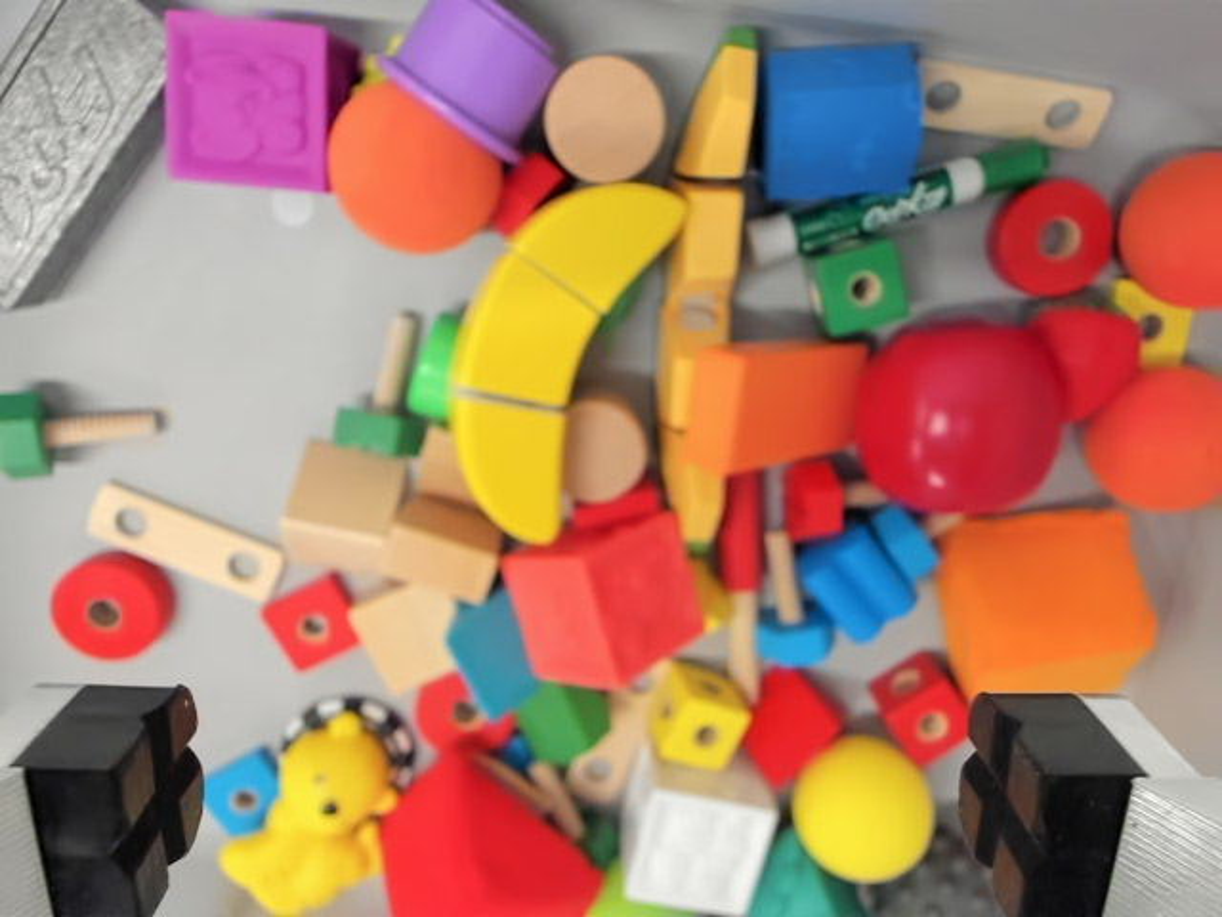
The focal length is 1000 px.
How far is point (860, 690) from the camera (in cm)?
46.6
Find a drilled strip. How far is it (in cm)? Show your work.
Location: (1012, 104)
Edge pixels: (1008, 138), (1017, 76)
Span in the image = √((1017 − 1008)² + (138 − 76)²) = 63 px
Real span ≈ 2.6 cm
Depth = focal length × real span ÷ span in the image = 1000 × 2.6 ÷ 63 = 41.3 cm
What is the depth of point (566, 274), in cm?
34.7
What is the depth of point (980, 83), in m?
0.378
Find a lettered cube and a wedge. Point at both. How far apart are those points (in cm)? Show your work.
Lettered cube: at (243, 96), depth ≈ 34.0 cm
Wedge: at (770, 404), depth ≈ 36.8 cm
Difference in the image plane ≈ 21.0 cm
Depth difference = 36.8 − 34.0 = 2.8 cm
Straight-line distance = √(difference in the image plane² + depth difference²) = √(21.0² + 2.8²) = 21.2 cm
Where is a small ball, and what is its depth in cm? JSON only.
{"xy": [863, 809], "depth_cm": 42.4}
